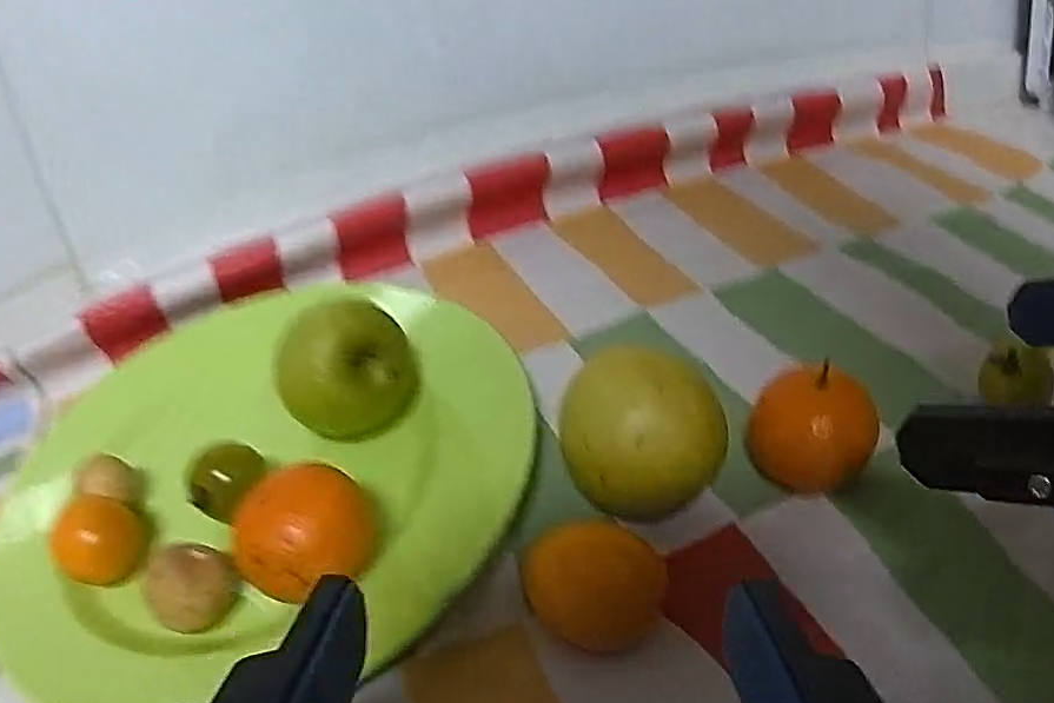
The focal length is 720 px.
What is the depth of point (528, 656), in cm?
18.4
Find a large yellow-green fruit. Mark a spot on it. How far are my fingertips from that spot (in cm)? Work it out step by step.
Where the fingertips would meet: at (542, 592), depth ≈ 13.1 cm
Large yellow-green fruit: at (641, 419), depth ≈ 19.5 cm
Forward = object depth - fingertip depth = 19.5 - 13.1 = 6.4 cm
Right of the fingertips ≈ 2.7 cm
Down from the fingertips ≈ -3.0 cm
Distance = √(forward² + right² + down²) = √(6.4² + 2.7² + (-3.0)²) = 7.6 cm
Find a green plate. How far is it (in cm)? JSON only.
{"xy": [84, 654], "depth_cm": 18.1}
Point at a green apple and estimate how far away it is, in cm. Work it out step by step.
Position in the image: (346, 356)
Edge pixels: (295, 319), (396, 420)
Span in the image = √((396 - 295)² + (420 - 319)²) = 143 px
Actual span ≈ 5.0 cm
Depth = focal length · actual span / span in the image = 720 · 5.0 / 143 = 25.2 cm
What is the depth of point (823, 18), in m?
0.407
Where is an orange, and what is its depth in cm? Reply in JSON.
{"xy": [306, 521], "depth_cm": 18.5}
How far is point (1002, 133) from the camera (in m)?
0.425
